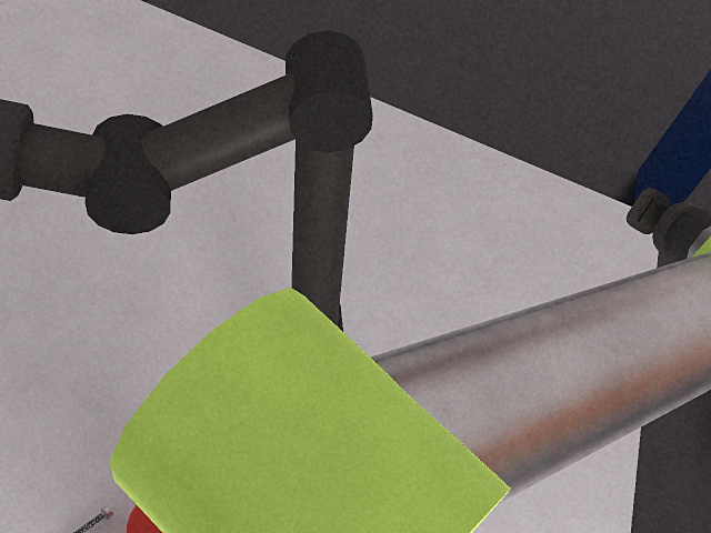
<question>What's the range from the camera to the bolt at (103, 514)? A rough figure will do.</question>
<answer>89 centimetres</answer>
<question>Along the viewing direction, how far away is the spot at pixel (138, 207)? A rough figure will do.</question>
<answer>66 centimetres</answer>
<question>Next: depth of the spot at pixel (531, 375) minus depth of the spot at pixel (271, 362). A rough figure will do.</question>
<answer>7 centimetres</answer>
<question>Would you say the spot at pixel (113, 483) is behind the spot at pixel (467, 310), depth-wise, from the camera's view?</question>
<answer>No</answer>
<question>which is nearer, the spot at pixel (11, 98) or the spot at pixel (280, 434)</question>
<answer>The spot at pixel (280, 434)</answer>
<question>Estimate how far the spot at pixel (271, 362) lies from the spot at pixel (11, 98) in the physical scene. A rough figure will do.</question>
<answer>97 centimetres</answer>
